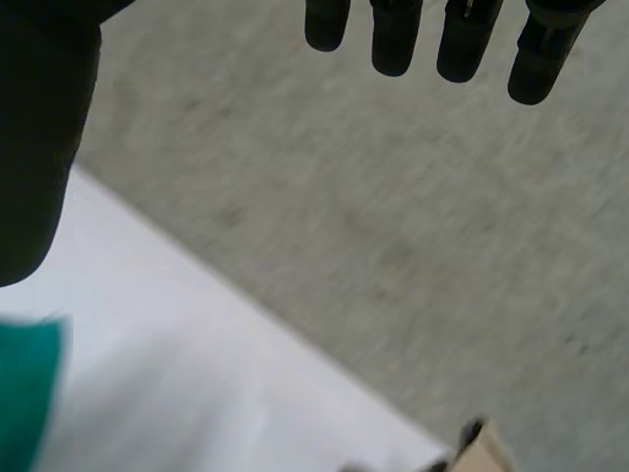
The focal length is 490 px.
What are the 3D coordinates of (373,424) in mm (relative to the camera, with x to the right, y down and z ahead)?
(66, 213, 542)

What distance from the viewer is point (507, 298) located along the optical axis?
0.58 metres

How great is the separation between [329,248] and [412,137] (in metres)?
0.16

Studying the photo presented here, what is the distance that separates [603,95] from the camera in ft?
1.70

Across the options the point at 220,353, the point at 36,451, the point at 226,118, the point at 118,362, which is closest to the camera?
the point at 36,451

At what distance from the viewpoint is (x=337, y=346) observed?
1.993 feet

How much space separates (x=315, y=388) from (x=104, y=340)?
0.798ft

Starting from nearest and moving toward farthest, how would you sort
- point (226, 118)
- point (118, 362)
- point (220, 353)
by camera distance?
point (118, 362), point (220, 353), point (226, 118)

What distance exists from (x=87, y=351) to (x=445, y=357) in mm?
421

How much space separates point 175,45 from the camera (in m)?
0.55

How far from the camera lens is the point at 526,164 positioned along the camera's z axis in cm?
54.1

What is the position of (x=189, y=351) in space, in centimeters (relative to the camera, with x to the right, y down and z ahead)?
(-11.0, 10.2, 42.2)

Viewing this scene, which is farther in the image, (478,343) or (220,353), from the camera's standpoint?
(478,343)

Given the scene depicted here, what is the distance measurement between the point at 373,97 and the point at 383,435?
37.7cm

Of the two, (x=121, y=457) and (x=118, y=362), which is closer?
(x=121, y=457)

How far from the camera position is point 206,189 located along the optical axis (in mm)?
579

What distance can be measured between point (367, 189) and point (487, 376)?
278 mm

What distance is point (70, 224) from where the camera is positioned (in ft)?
1.54

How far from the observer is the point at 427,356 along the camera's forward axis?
60.0 centimetres

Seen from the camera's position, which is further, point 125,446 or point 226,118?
point 226,118

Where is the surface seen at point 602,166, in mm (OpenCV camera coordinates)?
(316, -77, 534)

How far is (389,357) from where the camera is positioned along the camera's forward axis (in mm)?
605

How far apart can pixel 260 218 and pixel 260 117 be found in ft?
0.39
